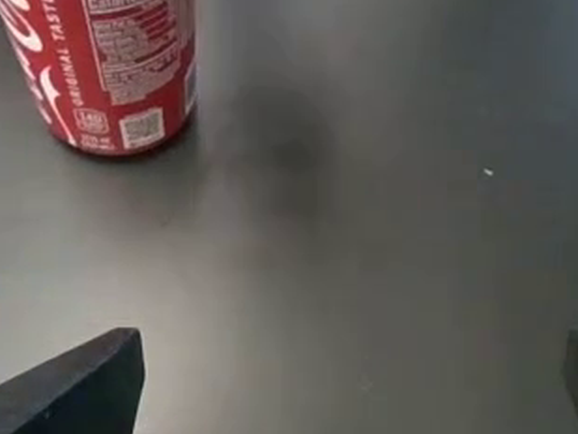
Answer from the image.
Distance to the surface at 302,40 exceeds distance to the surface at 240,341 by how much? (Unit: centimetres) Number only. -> 6.8
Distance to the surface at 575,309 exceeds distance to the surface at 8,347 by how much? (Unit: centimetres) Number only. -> 3.5
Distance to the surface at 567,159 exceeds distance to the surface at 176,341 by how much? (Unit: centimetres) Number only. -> 6.1
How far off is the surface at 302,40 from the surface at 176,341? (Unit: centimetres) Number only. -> 15.5
